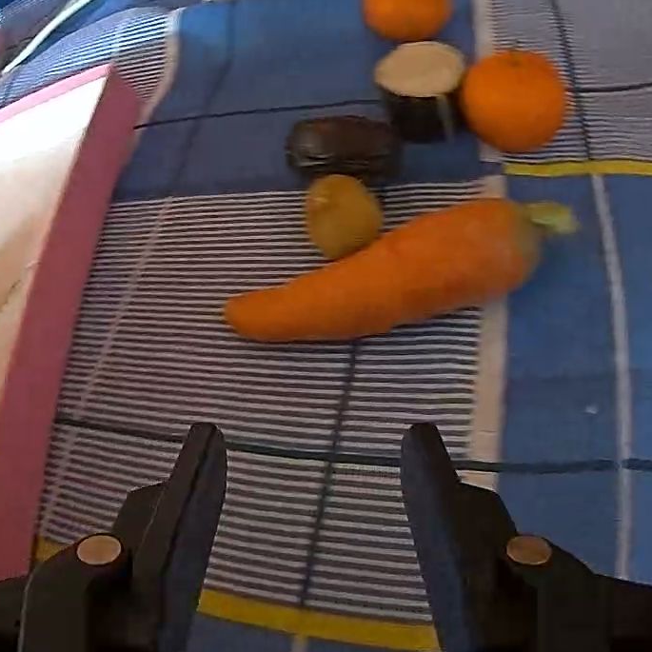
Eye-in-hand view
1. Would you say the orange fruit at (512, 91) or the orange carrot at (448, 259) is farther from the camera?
The orange fruit.
